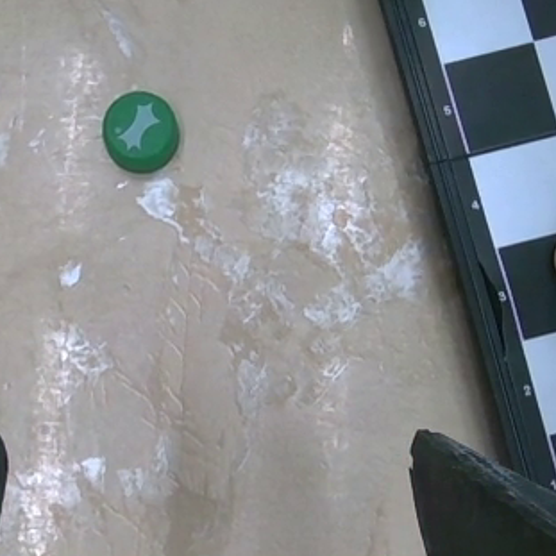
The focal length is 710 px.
breadth of the green cap (inches): 1.1
camera range to the green cap (inches): 10.7
